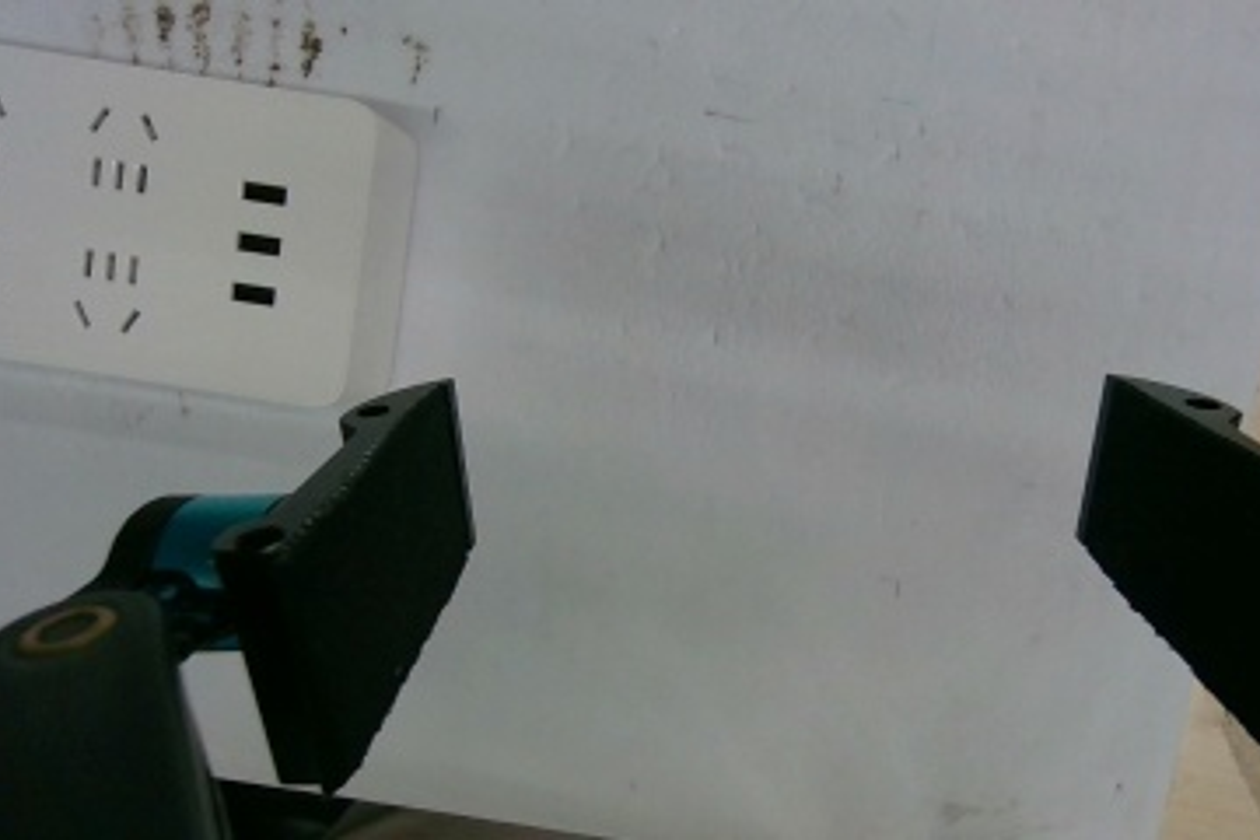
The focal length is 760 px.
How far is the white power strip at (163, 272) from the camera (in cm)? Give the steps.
Physical size ≈ 8.4 cm
Endpoints: (147, 379), (195, 78)
Size in the image = √((195 − 147)² + (379 − 78)²) = 305 px
Distance = focal length × physical size / size in the image = 760 × 8.4 / 305 = 20.9 cm
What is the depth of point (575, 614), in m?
0.245
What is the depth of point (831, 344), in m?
0.239
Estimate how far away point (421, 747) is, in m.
0.249
